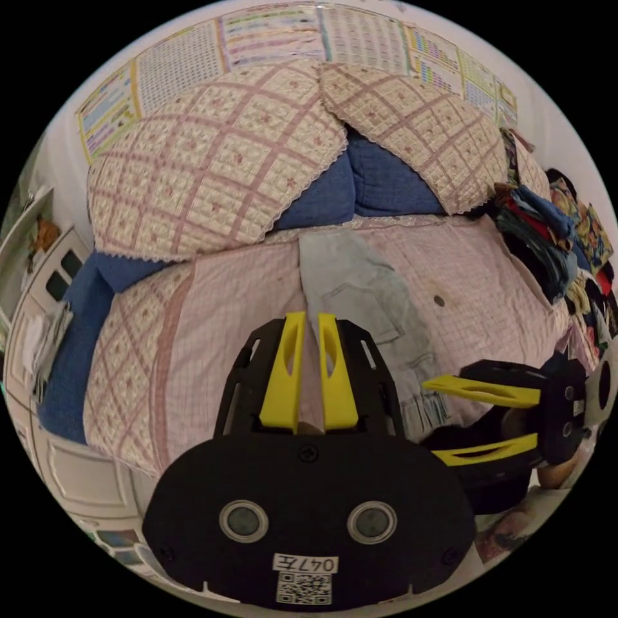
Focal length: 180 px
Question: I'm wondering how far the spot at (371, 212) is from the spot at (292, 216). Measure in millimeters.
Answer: A string stretched from the spot at (292, 216) to the spot at (371, 212) would measure 389 mm.

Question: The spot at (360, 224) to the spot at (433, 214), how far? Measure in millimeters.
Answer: A straight line from the spot at (360, 224) to the spot at (433, 214) would be 469 mm long.

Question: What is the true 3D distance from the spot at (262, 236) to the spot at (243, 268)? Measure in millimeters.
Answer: The vector from the spot at (262, 236) to the spot at (243, 268) has a length of 157 mm.

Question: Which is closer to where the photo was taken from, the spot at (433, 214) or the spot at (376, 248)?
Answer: In the comparison between the spot at (433, 214) and the spot at (376, 248), the closer to the camera is the spot at (376, 248).

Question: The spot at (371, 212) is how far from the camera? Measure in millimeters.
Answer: Seen from the camera, the spot at (371, 212) lies at a depth of 758 mm.

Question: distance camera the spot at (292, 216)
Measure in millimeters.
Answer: The z-distance from the camera to the spot at (292, 216) is 652 mm.

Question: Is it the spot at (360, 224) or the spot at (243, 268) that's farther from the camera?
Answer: Of the spot at (360, 224) and the spot at (243, 268), the one farther from the camera is the spot at (360, 224).

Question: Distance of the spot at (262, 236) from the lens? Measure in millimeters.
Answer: The camera sees the spot at (262, 236) at a depth of 656 mm.

